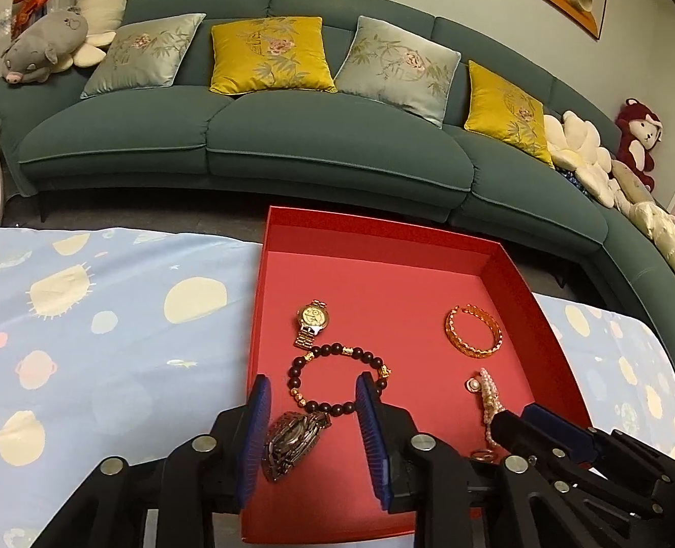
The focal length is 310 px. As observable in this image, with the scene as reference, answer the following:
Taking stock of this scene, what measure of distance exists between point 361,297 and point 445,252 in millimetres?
107

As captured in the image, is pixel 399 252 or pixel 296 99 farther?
pixel 296 99

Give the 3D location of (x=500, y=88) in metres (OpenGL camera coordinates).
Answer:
(0.678, 0.780, -1.011)

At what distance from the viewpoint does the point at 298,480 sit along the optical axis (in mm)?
149

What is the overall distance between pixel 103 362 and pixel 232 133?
0.660 meters

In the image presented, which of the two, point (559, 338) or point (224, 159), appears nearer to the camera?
point (559, 338)

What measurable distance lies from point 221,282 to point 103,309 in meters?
0.105

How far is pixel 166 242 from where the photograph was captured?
0.874ft

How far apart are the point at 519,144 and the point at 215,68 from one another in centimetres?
113.6

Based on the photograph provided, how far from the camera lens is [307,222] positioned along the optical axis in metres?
0.272

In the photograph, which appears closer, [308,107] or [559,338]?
[559,338]

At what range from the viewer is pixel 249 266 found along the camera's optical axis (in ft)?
0.890

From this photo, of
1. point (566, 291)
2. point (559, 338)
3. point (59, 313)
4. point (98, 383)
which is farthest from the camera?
point (566, 291)

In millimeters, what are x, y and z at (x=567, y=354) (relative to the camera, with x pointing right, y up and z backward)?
(263, -82, -278)

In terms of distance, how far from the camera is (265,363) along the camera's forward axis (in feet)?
0.664

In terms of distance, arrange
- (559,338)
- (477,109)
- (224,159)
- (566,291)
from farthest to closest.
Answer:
(566,291), (477,109), (224,159), (559,338)

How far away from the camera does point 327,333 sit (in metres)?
0.234

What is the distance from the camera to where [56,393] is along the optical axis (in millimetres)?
139

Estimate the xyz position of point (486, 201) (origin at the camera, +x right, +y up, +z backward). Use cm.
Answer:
(42.3, 21.1, -81.0)

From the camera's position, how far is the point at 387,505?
0.060 m

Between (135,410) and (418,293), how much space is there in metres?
0.254

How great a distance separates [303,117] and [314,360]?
704 millimetres

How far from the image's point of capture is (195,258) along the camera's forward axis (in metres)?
0.263
